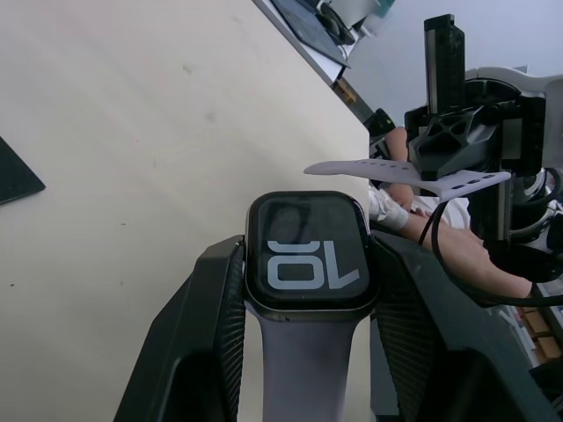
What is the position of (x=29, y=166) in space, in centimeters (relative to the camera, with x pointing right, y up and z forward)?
(-11.3, 2.0, 15.6)

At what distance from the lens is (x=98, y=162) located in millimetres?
183

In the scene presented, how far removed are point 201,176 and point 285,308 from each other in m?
0.17

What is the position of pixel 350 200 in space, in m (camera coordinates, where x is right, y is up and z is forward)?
(0.022, 0.003, 0.104)

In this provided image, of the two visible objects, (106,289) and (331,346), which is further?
(106,289)

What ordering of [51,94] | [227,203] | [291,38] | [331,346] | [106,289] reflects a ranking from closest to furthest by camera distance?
[331,346], [106,289], [51,94], [227,203], [291,38]

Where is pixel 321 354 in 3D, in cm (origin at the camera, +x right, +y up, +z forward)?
(1.1, -3.6, 8.4)

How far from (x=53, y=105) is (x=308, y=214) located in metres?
0.16

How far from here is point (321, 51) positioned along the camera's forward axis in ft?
2.53

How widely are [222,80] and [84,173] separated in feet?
0.66

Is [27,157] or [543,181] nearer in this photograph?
[27,157]

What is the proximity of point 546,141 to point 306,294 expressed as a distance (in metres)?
0.14

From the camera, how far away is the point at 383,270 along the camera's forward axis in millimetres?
86

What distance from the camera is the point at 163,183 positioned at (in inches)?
8.15

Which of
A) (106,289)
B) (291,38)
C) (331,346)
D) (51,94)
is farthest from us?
(291,38)

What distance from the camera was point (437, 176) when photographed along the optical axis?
0.403 feet

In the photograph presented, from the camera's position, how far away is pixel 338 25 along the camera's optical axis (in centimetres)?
97.9

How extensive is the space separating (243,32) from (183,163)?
1.020 feet

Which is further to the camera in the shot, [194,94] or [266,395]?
[194,94]

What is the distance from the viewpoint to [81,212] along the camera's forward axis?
0.16 m

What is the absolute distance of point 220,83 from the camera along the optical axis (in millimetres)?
331

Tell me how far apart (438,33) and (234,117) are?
0.658 ft

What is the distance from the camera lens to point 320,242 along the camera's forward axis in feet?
0.30
